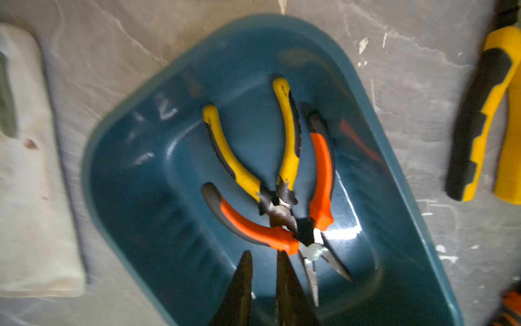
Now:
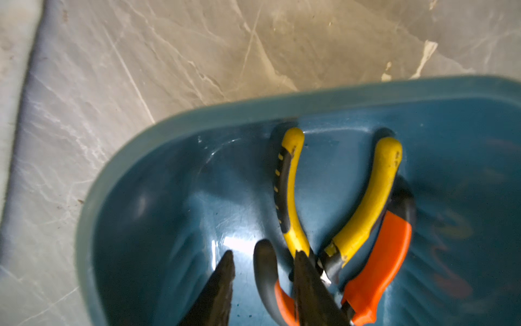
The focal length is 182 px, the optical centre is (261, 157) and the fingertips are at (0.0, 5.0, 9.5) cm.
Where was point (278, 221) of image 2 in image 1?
[228, 172]
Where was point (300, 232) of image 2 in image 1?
[246, 175]
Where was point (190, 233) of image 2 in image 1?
[177, 208]
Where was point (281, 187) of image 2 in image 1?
[219, 149]
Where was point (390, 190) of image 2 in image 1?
[292, 115]
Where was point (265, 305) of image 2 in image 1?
[223, 224]
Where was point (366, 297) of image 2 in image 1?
[318, 205]
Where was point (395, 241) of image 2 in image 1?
[320, 152]
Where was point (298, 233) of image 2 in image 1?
[244, 176]
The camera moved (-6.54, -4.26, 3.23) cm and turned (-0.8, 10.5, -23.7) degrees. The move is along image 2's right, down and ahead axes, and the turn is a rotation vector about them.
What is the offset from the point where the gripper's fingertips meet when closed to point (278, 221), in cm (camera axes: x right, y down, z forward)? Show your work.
In image 1: (228, 172)
Lens distortion: small
With the camera's turn undone = (228, 172) rotated by (0.8, -10.5, 23.7) degrees = (190, 148)
Shift in x = 190 - 278 = -88 px
Pixels from centre = 190 - 261 = -71 px
Depth = (focal length * move right - pixels from centre * move ahead) / shift = (182 * (-6.54) - (-71) * 3.23) / (-88) = (-1190.28 - (-229.33)) / (-88) = -960.95 / (-88) = 10.9 cm
Right of the camera ≈ 1.0 cm
Down from the camera ≈ 3.5 cm
From the fingertips = (right, down, depth) - fingertips = (1.0, 3.5, 10.9) - (0.0, 5.0, 9.5) = (1.0, -1.5, 1.4) cm
Between the fingers? no
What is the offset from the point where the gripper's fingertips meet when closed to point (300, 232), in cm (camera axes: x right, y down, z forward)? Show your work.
In image 1: (246, 175)
Lens distortion: small
With the camera's turn undone = (246, 175) rotated by (0.8, -10.5, 23.7) degrees = (207, 158)
Shift in x = 207 - 300 = -93 px
Pixels from centre = 207 - 261 = -54 px
Depth = (focal length * move right - pixels from centre * move ahead) / shift = (182 * (-6.54) - (-54) * 3.23) / (-93) = (-1190.28 - (-174.42)) / (-93) = -1015.86 / (-93) = 10.9 cm
Right of the camera ≈ 2.3 cm
Down from the camera ≈ 4.2 cm
From the fingertips = (right, down, depth) - fingertips = (2.3, 4.2, 10.9) - (0.0, 5.0, 9.5) = (2.3, -0.8, 1.4) cm
Between the fingers? no
